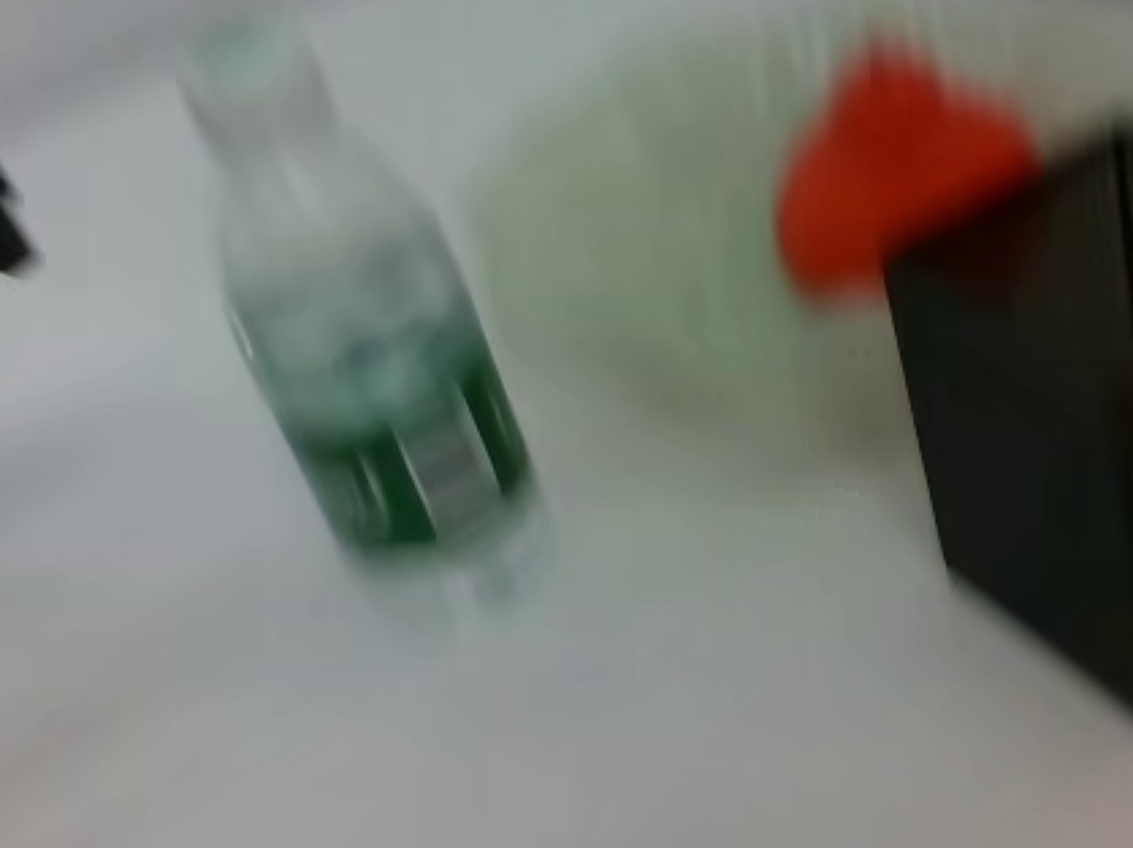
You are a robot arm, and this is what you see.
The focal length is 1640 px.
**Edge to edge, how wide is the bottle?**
about 5.6 centimetres

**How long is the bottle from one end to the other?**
about 13.8 centimetres

